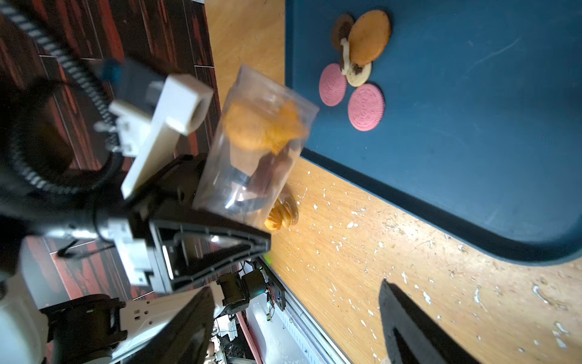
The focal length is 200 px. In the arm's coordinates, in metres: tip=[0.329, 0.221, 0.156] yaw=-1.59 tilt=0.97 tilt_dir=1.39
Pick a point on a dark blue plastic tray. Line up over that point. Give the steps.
Dark blue plastic tray: pixel (469, 154)
Spot straight below the gripper: (437, 211)
Error right in the picture ~ 0.011 m
Error up in the picture ~ 0.047 m
Picture right, in the arm's axes = (cos(yaw), sin(yaw)) = (cos(-1.59), sin(-1.59)) = (-0.019, -1.000)
Picture up, in the arm's axes = (-sin(yaw), cos(yaw)) = (1.000, -0.019)
Move = error right * picture right + error up * picture up = 0.011 * (-0.019, -1.000) + 0.047 * (1.000, -0.019) = (0.047, -0.012) m
Goal = tip + move = (0.329, 0.221) + (0.047, -0.012) = (0.376, 0.209) m
Distance to move = sqrt(0.047**2 + (-0.012)**2) = 0.049 m
Lined up before moving (within 0.02 m)? 0.049 >= 0.02, so no
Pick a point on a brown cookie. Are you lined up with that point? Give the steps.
Brown cookie: pixel (340, 31)
Spot straight below the gripper: (437, 211)
Error right in the picture ~ -0.120 m
Error up in the picture ~ 0.148 m
Picture right, in the arm's axes = (cos(yaw), sin(yaw)) = (cos(-1.59), sin(-1.59)) = (-0.019, -1.000)
Picture up, in the arm's axes = (-sin(yaw), cos(yaw)) = (1.000, -0.019)
Move = error right * picture right + error up * picture up = -0.120 * (-0.019, -1.000) + 0.148 * (1.000, -0.019) = (0.150, 0.117) m
Goal = tip + move = (0.329, 0.221) + (0.150, 0.117) = (0.479, 0.338) m
Distance to move = sqrt(0.150**2 + 0.117**2) = 0.190 m
Lined up (within 0.02 m)? 0.190 >= 0.02, so no
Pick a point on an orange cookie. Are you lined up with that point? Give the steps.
Orange cookie: pixel (368, 37)
Spot straight below the gripper: (437, 211)
Error right in the picture ~ -0.080 m
Error up in the picture ~ 0.133 m
Picture right, in the arm's axes = (cos(yaw), sin(yaw)) = (cos(-1.59), sin(-1.59)) = (-0.019, -1.000)
Picture up, in the arm's axes = (-sin(yaw), cos(yaw)) = (1.000, -0.019)
Move = error right * picture right + error up * picture up = -0.080 * (-0.019, -1.000) + 0.133 * (1.000, -0.019) = (0.135, 0.077) m
Goal = tip + move = (0.329, 0.221) + (0.135, 0.077) = (0.464, 0.298) m
Distance to move = sqrt(0.135**2 + 0.077**2) = 0.155 m
Lined up (within 0.02 m)? 0.155 >= 0.02, so no
